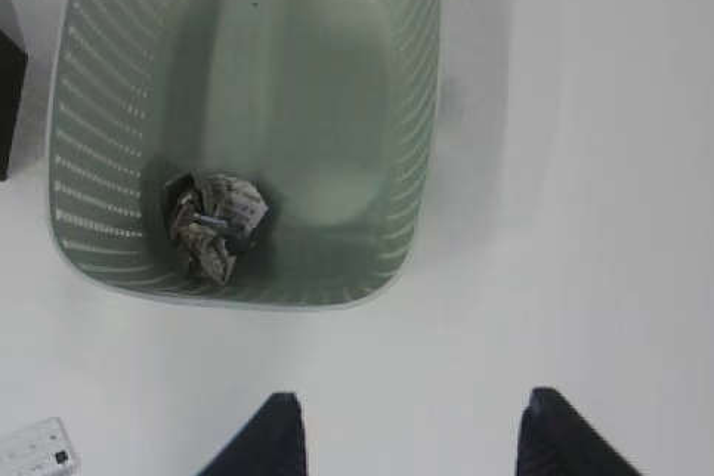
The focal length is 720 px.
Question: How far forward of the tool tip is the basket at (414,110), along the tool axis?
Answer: 266 mm

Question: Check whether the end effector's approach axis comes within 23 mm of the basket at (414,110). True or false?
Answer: True

